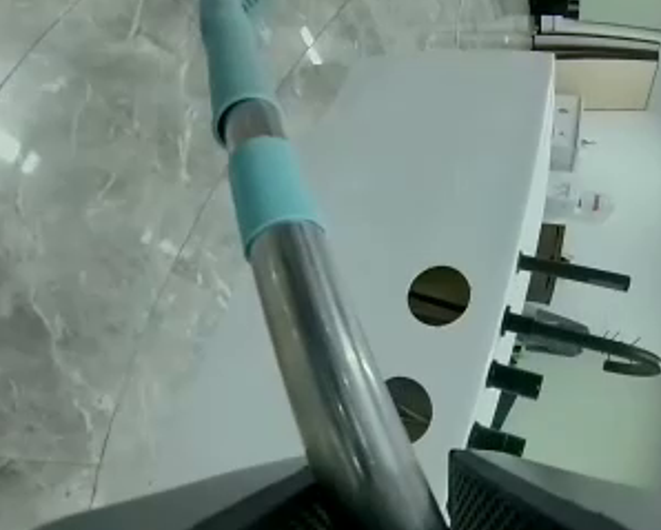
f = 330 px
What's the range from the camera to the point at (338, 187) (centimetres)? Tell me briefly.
Around 75.1 cm.
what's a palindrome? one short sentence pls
A palindrome is a word or phrase that reads the same forwards and backwards, like "level".
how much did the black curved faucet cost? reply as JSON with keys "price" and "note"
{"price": null, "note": "can't tell the price from a photo"}
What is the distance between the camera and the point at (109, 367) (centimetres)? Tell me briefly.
It's roughly 55.9 cm from the lens.
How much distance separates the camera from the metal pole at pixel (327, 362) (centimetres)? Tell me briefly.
Its depth is about 9.8 cm.
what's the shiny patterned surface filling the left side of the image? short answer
grey marble-look tile floor
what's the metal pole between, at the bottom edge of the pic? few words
the two gripper jaws
